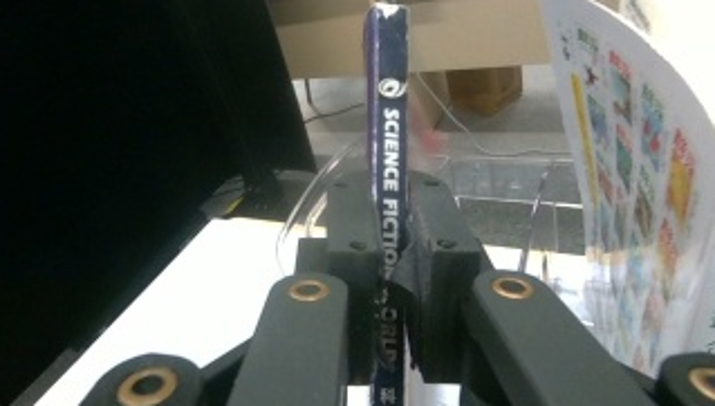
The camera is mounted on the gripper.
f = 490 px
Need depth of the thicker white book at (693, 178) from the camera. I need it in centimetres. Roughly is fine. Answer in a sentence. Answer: The thicker white book at (693, 178) lies at roughly 14 centimetres from the camera.
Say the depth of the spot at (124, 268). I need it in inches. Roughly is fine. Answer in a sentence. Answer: The z-distance from the camera to the spot at (124, 268) is 57 inches.
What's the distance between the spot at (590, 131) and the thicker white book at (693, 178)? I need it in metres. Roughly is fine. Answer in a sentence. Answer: As the crow flies, the spot at (590, 131) to the thicker white book at (693, 178) is 0.13 metres.
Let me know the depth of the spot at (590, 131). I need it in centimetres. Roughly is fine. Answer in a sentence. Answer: The camera is separated from the spot at (590, 131) by 27 centimetres.
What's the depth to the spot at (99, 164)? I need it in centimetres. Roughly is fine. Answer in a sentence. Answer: The spot at (99, 164) sits 132 centimetres from the camera.
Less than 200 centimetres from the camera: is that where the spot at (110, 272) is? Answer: yes
